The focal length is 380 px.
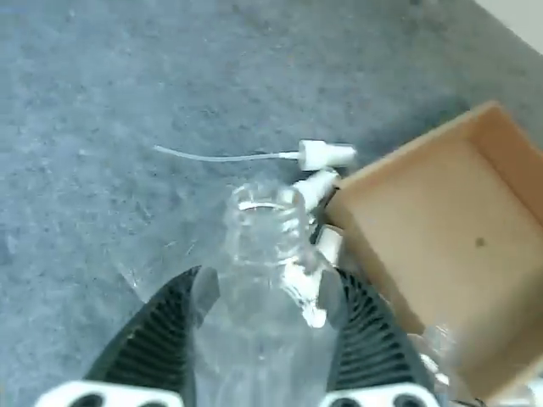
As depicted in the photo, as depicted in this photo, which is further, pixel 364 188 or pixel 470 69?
pixel 470 69

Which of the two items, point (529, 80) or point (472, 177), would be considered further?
point (529, 80)

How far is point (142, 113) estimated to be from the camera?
29.2 cm

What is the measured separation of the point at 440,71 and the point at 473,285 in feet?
0.628

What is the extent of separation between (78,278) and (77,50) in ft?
0.603

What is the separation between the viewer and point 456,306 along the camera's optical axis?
10.47 inches

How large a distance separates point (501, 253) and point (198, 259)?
221 millimetres

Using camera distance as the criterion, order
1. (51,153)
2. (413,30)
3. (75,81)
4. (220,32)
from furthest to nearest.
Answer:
(413,30)
(220,32)
(75,81)
(51,153)

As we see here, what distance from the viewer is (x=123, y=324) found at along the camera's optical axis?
23.6 cm

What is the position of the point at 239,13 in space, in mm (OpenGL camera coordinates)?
(-36, 169, -340)

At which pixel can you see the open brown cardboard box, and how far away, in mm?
[458, 246], 283 mm

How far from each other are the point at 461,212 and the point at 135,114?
0.259 m

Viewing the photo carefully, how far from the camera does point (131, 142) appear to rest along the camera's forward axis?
28.2 centimetres

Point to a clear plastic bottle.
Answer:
[265,224]

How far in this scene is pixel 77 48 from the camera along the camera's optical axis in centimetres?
30.6

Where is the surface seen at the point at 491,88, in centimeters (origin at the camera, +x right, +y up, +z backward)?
(19.0, 10.4, -34.6)

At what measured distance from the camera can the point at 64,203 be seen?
25.9cm

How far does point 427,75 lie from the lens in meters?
0.342

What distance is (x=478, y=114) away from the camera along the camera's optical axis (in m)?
0.286
